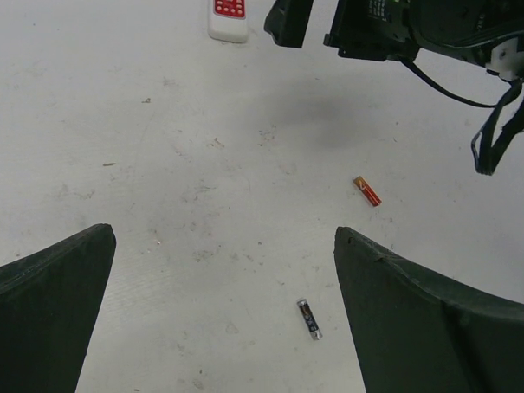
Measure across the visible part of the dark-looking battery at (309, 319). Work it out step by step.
Real size ≈ 4.4 cm
Edges: (301, 300), (318, 339)
Size in the image = √((318 − 301)² + (339 − 300)²) = 43 px
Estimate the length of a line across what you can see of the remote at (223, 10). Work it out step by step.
Real size ≈ 4.9 cm
Edges: (210, 10), (245, 10)
Size in the image = 245 − 210 = 35 px
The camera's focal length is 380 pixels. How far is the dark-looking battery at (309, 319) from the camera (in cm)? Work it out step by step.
Depth = focal length × real size / size in the image = 380 × 4.4 / 43 = 38.9 cm
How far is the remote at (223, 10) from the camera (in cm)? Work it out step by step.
Depth = focal length × real size / size in the image = 380 × 4.9 / 35 = 53.2 cm
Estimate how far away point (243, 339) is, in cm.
37.7
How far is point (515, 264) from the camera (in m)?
0.501
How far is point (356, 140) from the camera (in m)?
0.504
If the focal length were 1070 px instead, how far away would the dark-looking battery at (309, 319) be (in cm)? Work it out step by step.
Depth = focal length × real size / size in the image = 1070 × 4.4 / 43 = 109.5 cm
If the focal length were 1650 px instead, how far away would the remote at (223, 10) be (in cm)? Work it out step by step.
Depth = focal length × real size / size in the image = 1650 × 4.9 / 35 = 231.0 cm
